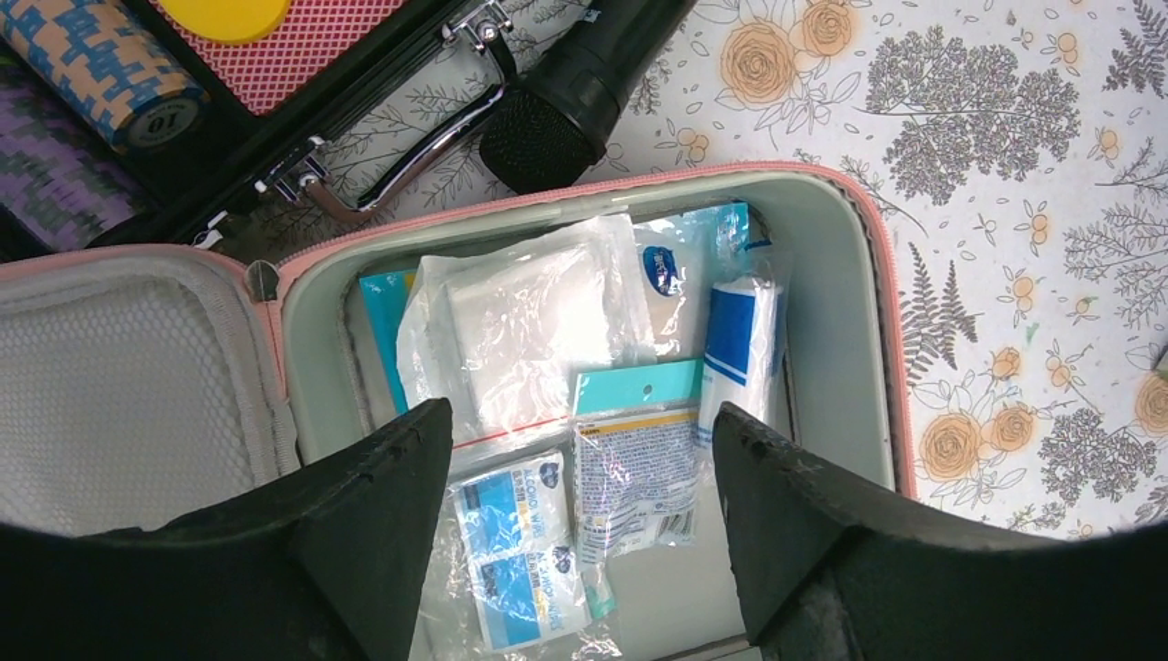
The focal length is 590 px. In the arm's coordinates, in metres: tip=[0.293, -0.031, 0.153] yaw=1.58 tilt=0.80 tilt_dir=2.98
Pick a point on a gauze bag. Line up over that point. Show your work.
Gauze bag: pixel (537, 317)
Spot straight below the gripper: (540, 361)
Offset right in the picture ≈ -0.001 m
Offset up in the picture ≈ 0.018 m
Picture right, in the arm's axes = (cos(yaw), sin(yaw)) = (cos(1.58), sin(1.58)) = (-0.009, 1.000)
Picture up, in the arm's axes = (-sin(yaw), cos(yaw)) = (-1.000, -0.009)
Move = offset right × picture right + offset up × picture up = -0.001 × (-0.009, 1.000) + 0.018 × (-1.000, -0.009) = (-0.018, -0.001) m
New position = tip + move = (0.293, -0.031) + (-0.018, -0.001) = (0.275, -0.032) m
Length of the move = √((-0.018)² + (-0.001)²) = 0.018 m
Lined up already (within 0.02 m)? 0.018 < 0.02, so yes
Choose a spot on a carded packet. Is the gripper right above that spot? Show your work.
Carded packet: pixel (638, 456)
Spot straight below the gripper: (540, 361)
Offset right in the picture ≈ 0.046 m
Offset up in the picture ≈ -0.045 m
Picture right, in the arm's axes = (cos(yaw), sin(yaw)) = (cos(1.58), sin(1.58)) = (-0.009, 1.000)
Picture up, in the arm's axes = (-sin(yaw), cos(yaw)) = (-1.000, -0.009)
Move = offset right × picture right + offset up × picture up = 0.046 × (-0.009, 1.000) + (-0.045) × (-1.000, -0.009) = (0.045, 0.046) m
New position = tip + move = (0.293, -0.031) + (0.045, 0.046) = (0.338, 0.015) m
Length of the move = √(0.045² + 0.046²) = 0.064 m
Lined up (within 0.02 m)? 0.064 ≥ 0.02, so no
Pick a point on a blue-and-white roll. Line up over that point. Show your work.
Blue-and-white roll: pixel (741, 346)
Spot straight below the gripper: (540, 361)
Offset right in the picture ≈ 0.088 m
Offset up in the picture ≈ 0.005 m
Picture right, in the arm's axes = (cos(yaw), sin(yaw)) = (cos(1.58), sin(1.58)) = (-0.009, 1.000)
Picture up, in the arm's axes = (-sin(yaw), cos(yaw)) = (-1.000, -0.009)
Move = offset right × picture right + offset up × picture up = 0.088 × (-0.009, 1.000) + 0.005 × (-1.000, -0.009) = (-0.006, 0.088) m
New position = tip + move = (0.293, -0.031) + (-0.006, 0.088) = (0.287, 0.057) m
Length of the move = √((-0.006)² + 0.088²) = 0.088 m
Lined up already (within 0.02 m)? 0.088 ≥ 0.02, so no
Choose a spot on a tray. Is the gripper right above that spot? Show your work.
Tray: pixel (661, 599)
Spot straight below the gripper: (540, 361)
Offset right in the picture ≈ 0.068 m
Offset up in the picture ≈ -0.134 m
Picture right, in the arm's axes = (cos(yaw), sin(yaw)) = (cos(1.58), sin(1.58)) = (-0.009, 1.000)
Picture up, in the arm's axes = (-sin(yaw), cos(yaw)) = (-1.000, -0.009)
Move = offset right × picture right + offset up × picture up = 0.068 × (-0.009, 1.000) + (-0.134) × (-1.000, -0.009) = (0.133, 0.069) m
New position = tip + move = (0.293, -0.031) + (0.133, 0.069) = (0.426, 0.038) m
Length of the move = √(0.133² + 0.069²) = 0.150 m
Lined up (within 0.02 m)? 0.150 ≥ 0.02, so no
